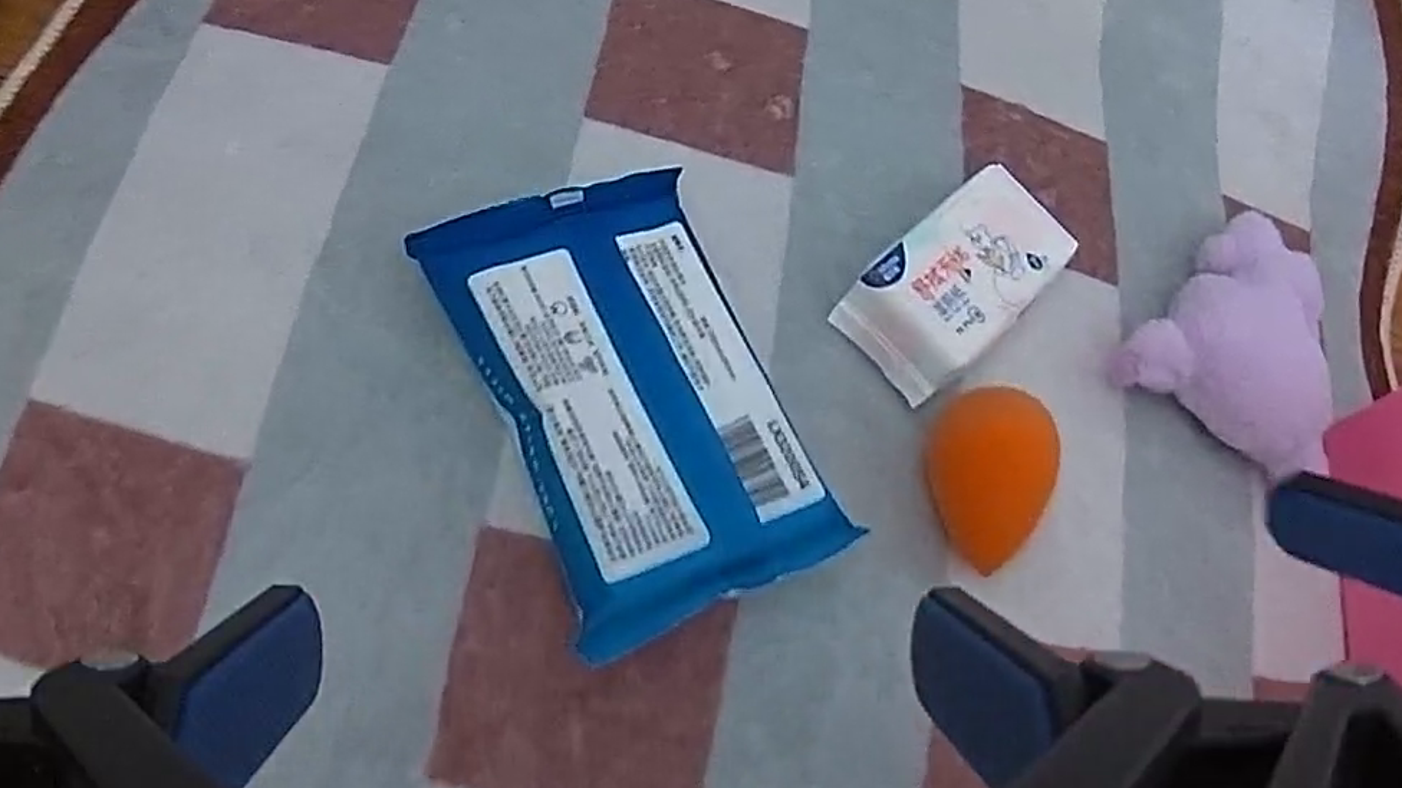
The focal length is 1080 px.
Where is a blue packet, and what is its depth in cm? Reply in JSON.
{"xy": [681, 493], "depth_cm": 26.8}
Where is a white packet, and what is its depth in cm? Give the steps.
Pixel: (960, 279)
Edge pixels: (906, 233), (1002, 331)
Span in pixels = √((1002 - 906)² + (331 - 233)²) = 137 px
True span ≈ 4.2 cm
Depth = focal length · true span / span in pixels = 1080 · 4.2 / 137 = 33.1 cm
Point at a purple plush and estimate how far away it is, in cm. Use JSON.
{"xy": [1240, 343], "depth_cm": 32.4}
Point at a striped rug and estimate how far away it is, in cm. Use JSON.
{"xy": [170, 376], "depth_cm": 27.3}
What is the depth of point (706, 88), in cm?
35.4
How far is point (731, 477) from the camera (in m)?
0.273
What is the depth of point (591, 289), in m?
0.290
